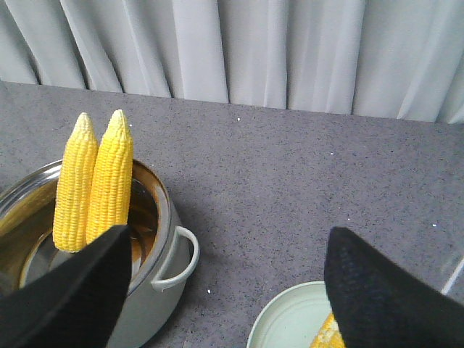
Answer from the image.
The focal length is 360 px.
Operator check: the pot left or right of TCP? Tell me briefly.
The answer is left.

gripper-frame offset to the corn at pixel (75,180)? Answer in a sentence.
Go 7.5 inches to the left, 4.3 inches down and 12.0 inches forward.

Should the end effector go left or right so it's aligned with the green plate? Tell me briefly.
Right, as far as I can tell.

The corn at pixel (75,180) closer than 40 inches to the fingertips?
yes

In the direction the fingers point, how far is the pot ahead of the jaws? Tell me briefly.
8.5 inches from the fingertips.

